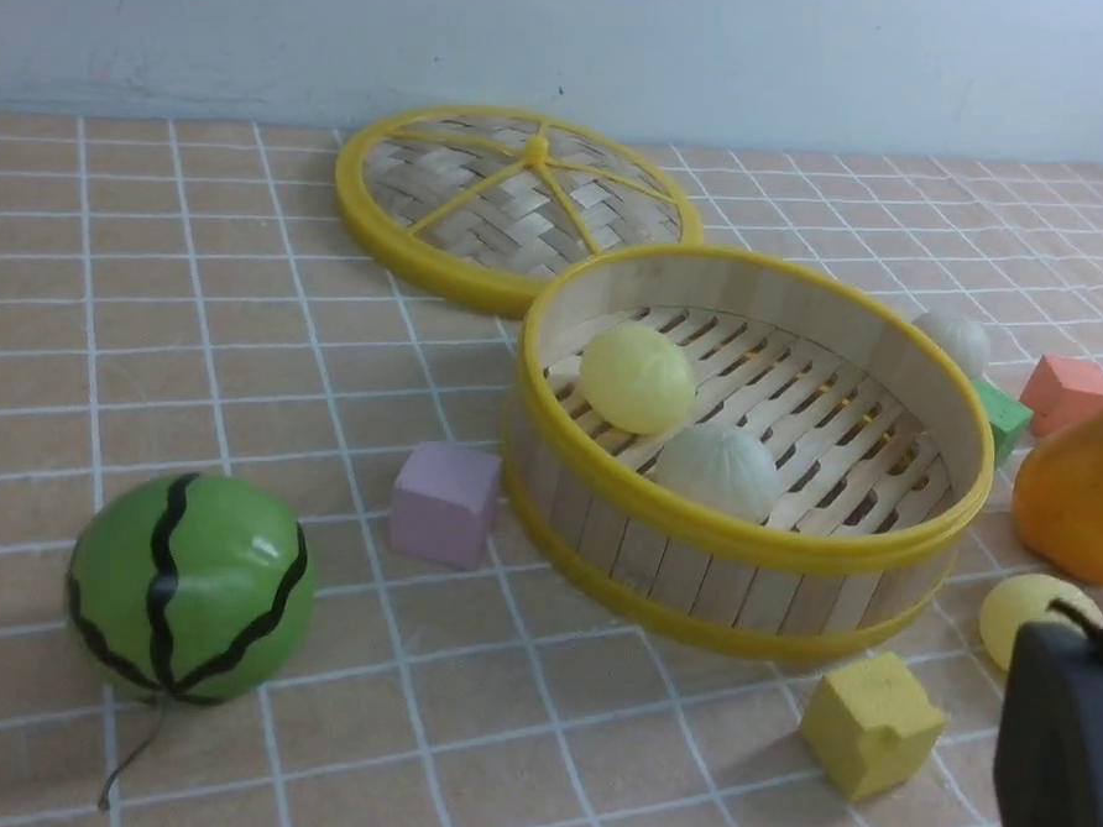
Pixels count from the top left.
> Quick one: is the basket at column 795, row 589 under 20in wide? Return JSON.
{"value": true}
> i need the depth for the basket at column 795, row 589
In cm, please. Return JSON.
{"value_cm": 43.2}
